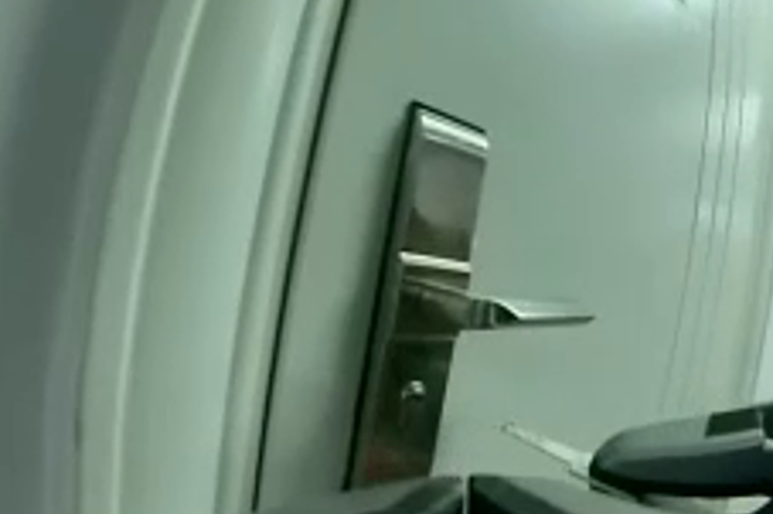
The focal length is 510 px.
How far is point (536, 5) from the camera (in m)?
0.412
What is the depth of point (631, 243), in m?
0.555
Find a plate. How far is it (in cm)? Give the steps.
Pixel: (430, 291)
Edges: (379, 292), (516, 315)
Size in the image = √((516 − 379)² + (315 − 292)²) = 139 px
Physical size ≈ 8.9 cm
Depth = focal length × physical size / size in the image = 510 × 8.9 / 139 = 32.7 cm
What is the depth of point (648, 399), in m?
0.629
